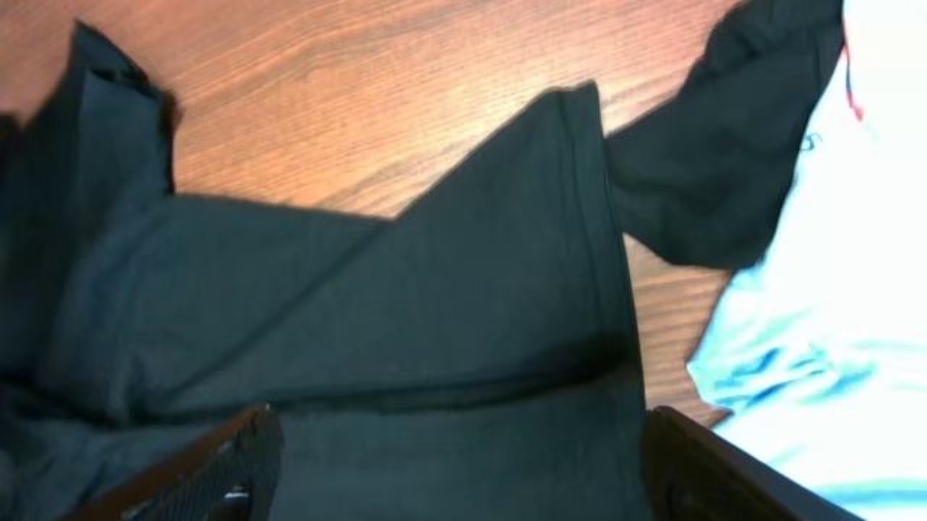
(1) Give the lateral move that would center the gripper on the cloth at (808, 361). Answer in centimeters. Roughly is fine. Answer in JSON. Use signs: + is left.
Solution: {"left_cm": -19}
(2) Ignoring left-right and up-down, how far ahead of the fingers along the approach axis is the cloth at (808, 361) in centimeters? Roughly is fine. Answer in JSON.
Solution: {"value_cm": 14}
